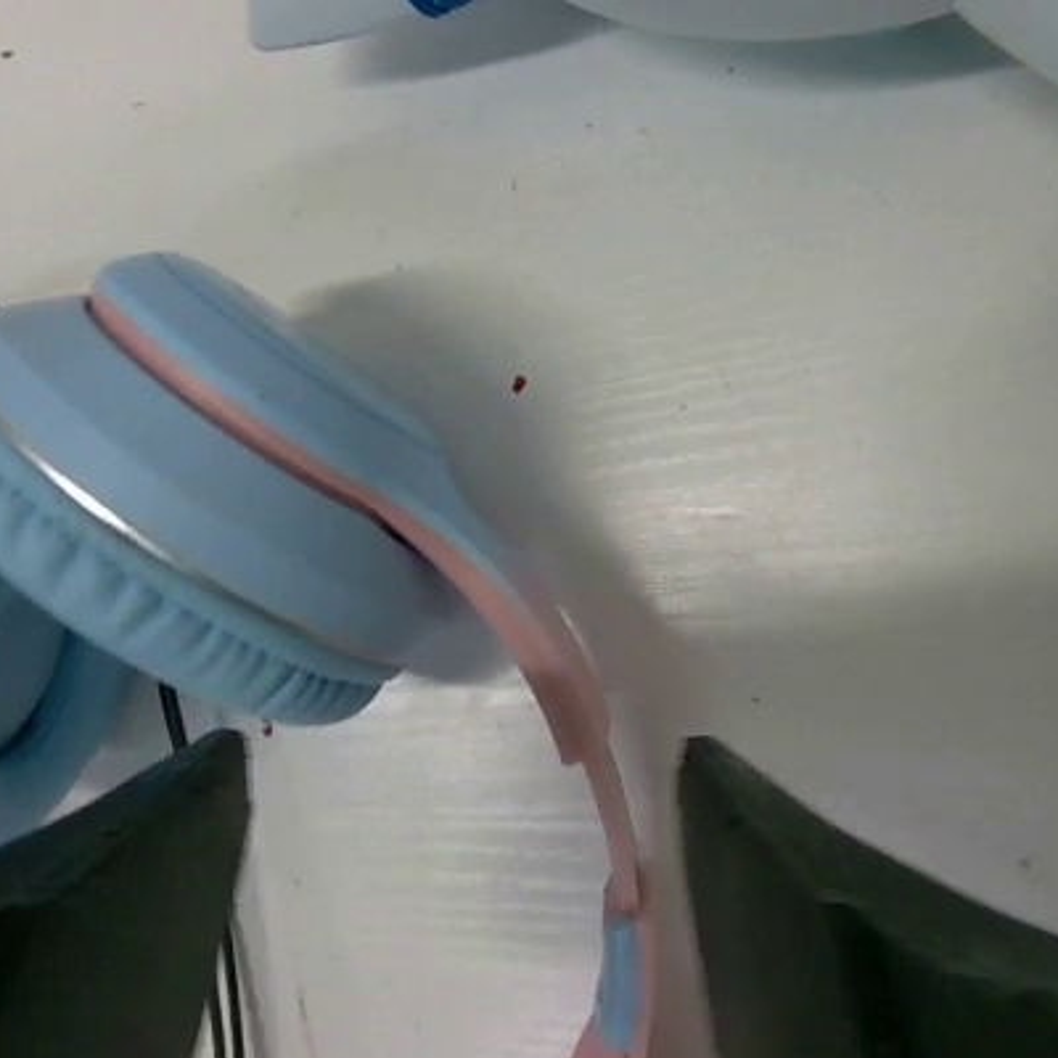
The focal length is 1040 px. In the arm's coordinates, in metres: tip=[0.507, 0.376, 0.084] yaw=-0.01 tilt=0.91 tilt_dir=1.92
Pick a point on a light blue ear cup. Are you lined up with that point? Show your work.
Light blue ear cup: at (239, 583)
Spot straight below the gripper: (587, 718)
Gap right in the picture ≈ -0.029 m
Gap up in the picture ≈ 0.026 m
Picture right, in the arm's axes = (cos(yaw), sin(yaw)) = (cos(-0.01), sin(-0.01)) = (1.000, -0.010)
Picture up, in the arm's axes = (-sin(yaw), cos(yaw)) = (0.010, 1.000)
Move = gap right × picture right + gap up × picture up = -0.029 × (1.000, -0.010) + 0.026 × (0.010, 1.000) = (-0.029, 0.026) m
Goal = tip + move = (0.507, 0.376) + (-0.029, 0.026) = (0.478, 0.402) m
Distance to move = √((-0.029)² + 0.026²) = 0.039 m
Lined up (within 0.02 m)? 0.039 ≥ 0.02, so no
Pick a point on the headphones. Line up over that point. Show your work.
Headphones: at (186, 501)
Spot straight below the gripper: (587, 718)
Gap right in the picture ≈ -0.034 m
Gap up in the picture ≈ 0.037 m
Picture right, in the arm's axes = (cos(yaw), sin(yaw)) = (cos(-0.01), sin(-0.01)) = (1.000, -0.010)
Picture up, in the arm's axes = (-sin(yaw), cos(yaw)) = (0.010, 1.000)
Move = gap right × picture right + gap up × picture up = -0.034 × (1.000, -0.010) + 0.037 × (0.010, 1.000) = (-0.034, 0.037) m
Goal = tip + move = (0.507, 0.376) + (-0.034, 0.037) = (0.473, 0.413) m
Distance to move = √((-0.034)² + 0.037²) = 0.050 m
Already lined up (within 0.02 m)? 0.050 ≥ 0.02, so no
